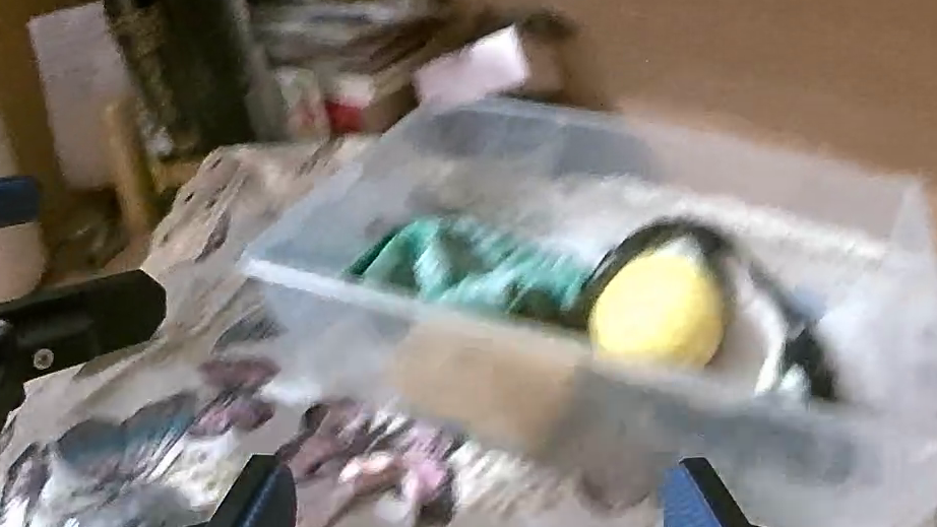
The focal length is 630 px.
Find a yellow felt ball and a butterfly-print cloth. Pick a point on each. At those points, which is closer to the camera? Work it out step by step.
Yellow felt ball: pixel (659, 311), depth ≈ 21.1 cm
Butterfly-print cloth: pixel (123, 439), depth ≈ 24.2 cm
Comparison: 21.1 < 24.2
Closer: yellow felt ball
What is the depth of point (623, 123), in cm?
29.0
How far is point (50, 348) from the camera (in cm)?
11.4
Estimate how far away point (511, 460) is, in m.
0.234
